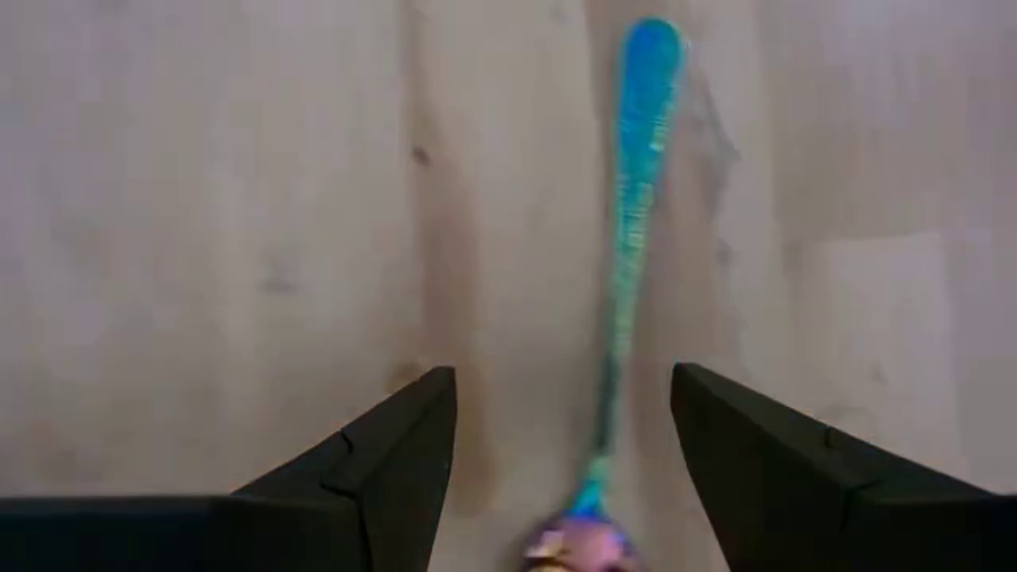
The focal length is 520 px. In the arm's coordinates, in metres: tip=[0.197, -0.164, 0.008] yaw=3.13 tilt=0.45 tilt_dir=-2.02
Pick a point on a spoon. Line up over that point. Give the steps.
Spoon: at (626, 239)
Where the gripper would land: (542, 373)
Gap right in the picture ≈ 0.022 m
Gap up in the picture ≈ 0.033 m
Picture right, in the arm's axes = (cos(yaw), sin(yaw)) = (cos(3.13), sin(3.13)) = (-1.000, 0.012)
Picture up, in the arm's axes = (-sin(yaw), cos(yaw)) = (-0.012, -1.000)
Move = gap right × picture right + gap up × picture up = 0.022 × (-1.000, 0.012) + 0.033 × (-0.012, -1.000) = (-0.022, -0.033) m
New position = tip + move = (0.197, -0.164) + (-0.022, -0.033) = (0.175, -0.197) m
Distance to move = √((-0.022)² + (-0.033)²) = 0.040 m
Already lined up (within 0.02 m)? 0.040 ≥ 0.02, so no
